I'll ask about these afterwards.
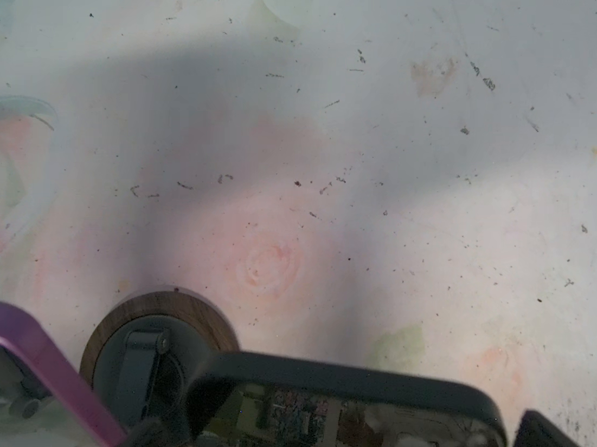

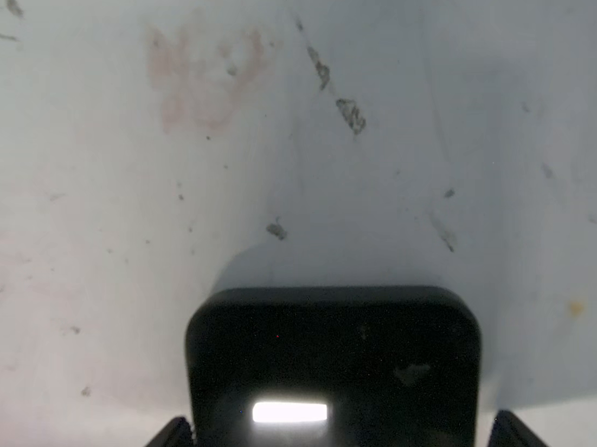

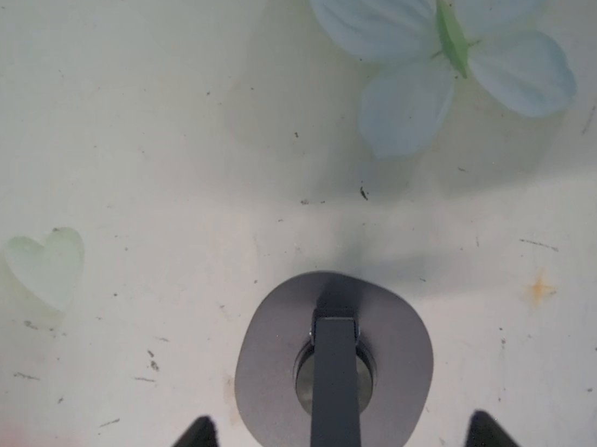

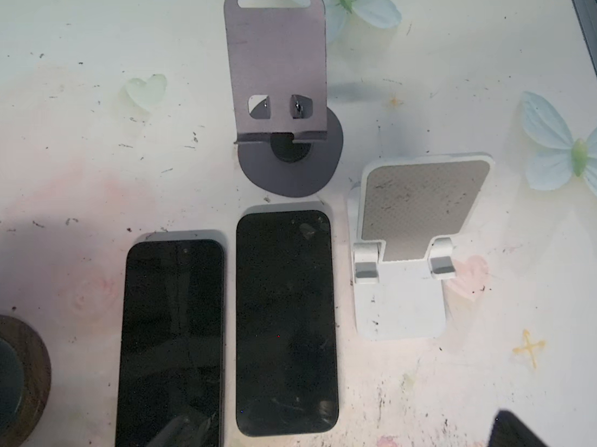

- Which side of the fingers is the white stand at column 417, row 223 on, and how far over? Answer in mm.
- right: 48 mm
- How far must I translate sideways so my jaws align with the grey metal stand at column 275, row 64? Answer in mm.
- left: 37 mm
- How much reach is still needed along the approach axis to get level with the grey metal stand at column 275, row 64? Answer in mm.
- 180 mm
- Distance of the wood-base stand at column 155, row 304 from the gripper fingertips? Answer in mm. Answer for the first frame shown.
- 160 mm
